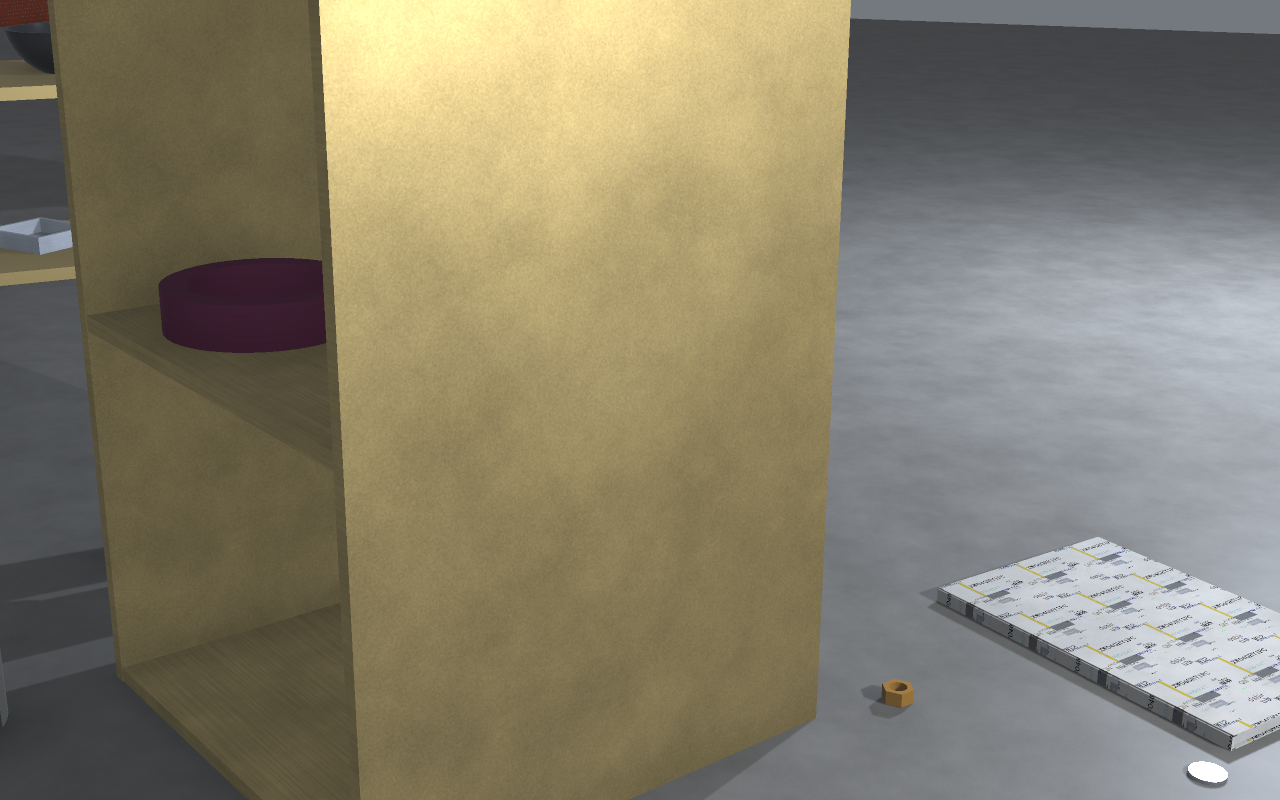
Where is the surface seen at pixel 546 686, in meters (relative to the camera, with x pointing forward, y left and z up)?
(0.757, 0.044, -0.134)

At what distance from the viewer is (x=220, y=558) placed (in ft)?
3.099

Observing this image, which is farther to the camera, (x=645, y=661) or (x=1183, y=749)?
(x=1183, y=749)

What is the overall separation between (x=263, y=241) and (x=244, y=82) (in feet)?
0.293

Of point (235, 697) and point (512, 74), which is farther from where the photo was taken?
point (235, 697)

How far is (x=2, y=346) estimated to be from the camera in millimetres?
1561

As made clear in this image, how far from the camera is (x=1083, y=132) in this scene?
2903mm

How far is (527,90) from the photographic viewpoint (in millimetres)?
666

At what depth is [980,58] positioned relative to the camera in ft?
13.226

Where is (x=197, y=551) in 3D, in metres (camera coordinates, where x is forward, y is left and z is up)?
(0.934, 0.256, -0.088)

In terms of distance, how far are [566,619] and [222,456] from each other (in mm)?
279

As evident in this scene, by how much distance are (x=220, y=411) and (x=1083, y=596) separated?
54.4cm

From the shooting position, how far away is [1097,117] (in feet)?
10.111

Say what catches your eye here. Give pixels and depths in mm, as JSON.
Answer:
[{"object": "nut", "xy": [897, 693], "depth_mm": 902}, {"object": "coin", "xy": [1207, 773], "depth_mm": 837}]

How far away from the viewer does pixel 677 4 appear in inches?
27.74

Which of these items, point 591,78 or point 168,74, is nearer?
point 591,78

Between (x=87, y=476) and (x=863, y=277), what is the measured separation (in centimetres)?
94.4

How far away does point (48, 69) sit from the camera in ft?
6.002
